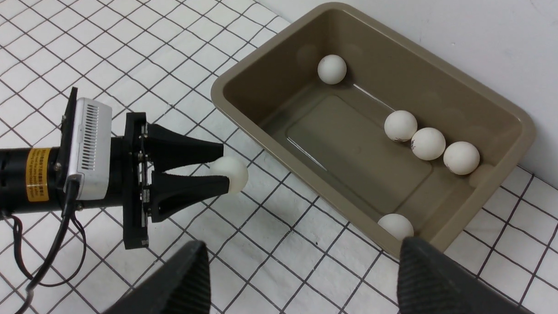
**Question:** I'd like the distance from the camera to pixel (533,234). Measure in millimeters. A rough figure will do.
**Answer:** About 466 mm.

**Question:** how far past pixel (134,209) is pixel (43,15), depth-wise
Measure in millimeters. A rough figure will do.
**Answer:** About 338 mm.

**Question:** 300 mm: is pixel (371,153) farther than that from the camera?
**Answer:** Yep.

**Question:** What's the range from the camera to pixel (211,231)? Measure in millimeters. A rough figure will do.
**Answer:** About 477 mm.

